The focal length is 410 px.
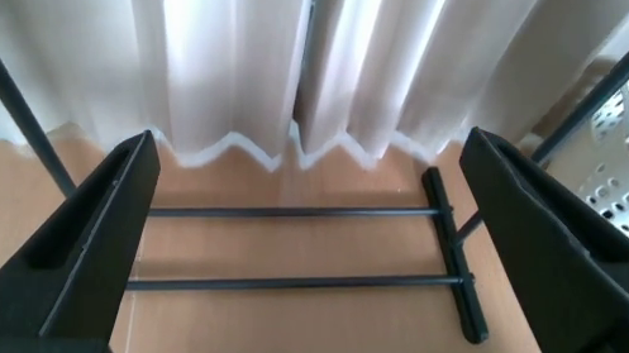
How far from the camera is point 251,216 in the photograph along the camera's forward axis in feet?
3.071

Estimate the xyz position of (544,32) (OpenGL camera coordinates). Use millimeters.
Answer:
(464, 293, -856)

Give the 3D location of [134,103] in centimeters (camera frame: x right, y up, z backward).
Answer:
(-40.3, 16.5, -89.4)

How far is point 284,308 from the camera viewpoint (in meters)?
0.841

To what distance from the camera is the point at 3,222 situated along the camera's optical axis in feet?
2.788

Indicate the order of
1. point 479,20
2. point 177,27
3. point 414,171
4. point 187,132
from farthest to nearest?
point 414,171 → point 187,132 → point 479,20 → point 177,27

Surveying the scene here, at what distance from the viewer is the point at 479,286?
92.8 cm

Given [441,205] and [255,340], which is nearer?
[255,340]

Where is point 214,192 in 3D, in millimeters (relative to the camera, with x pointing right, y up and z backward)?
(-235, -38, -960)

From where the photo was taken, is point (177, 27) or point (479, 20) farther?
point (479, 20)

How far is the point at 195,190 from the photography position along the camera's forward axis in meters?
0.956

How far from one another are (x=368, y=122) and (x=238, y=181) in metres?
0.340

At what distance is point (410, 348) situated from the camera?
83.7 cm

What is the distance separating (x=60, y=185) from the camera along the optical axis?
1.992 feet

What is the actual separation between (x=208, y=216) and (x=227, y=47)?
373 mm

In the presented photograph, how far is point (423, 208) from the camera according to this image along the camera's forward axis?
994mm

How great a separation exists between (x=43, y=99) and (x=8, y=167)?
0.668ft

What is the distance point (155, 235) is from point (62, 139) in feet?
1.208

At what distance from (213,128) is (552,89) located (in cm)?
76.2

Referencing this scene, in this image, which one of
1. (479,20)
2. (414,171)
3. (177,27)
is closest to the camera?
(177,27)

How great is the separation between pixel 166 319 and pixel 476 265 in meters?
0.673

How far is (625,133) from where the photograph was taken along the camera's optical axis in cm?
73.7

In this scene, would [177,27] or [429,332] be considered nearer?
[177,27]
